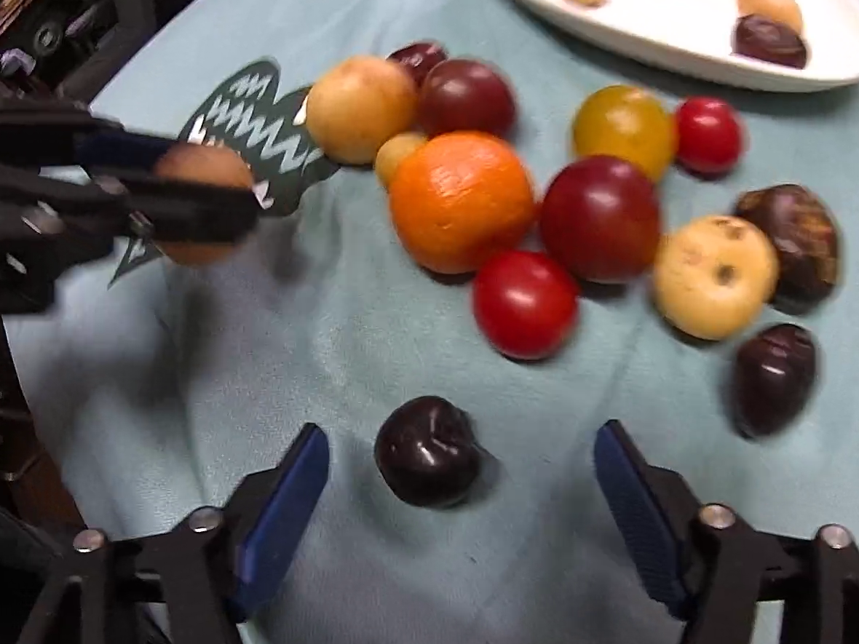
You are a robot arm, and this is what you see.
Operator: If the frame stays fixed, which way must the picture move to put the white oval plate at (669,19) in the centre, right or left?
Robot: left
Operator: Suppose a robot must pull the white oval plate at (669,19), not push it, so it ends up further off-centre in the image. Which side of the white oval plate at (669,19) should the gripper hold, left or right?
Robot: right
